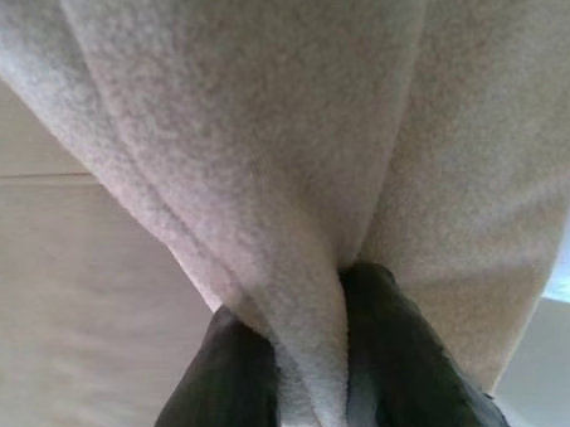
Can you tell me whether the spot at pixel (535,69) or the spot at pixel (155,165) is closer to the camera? spot at pixel (155,165)
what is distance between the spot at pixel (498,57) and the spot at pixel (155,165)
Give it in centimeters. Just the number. 6.1
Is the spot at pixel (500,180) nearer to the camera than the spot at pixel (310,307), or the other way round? spot at pixel (310,307)
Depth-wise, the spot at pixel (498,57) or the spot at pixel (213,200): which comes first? spot at pixel (213,200)
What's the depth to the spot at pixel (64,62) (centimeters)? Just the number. 5.8
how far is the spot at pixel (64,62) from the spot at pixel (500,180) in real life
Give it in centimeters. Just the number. 8.1
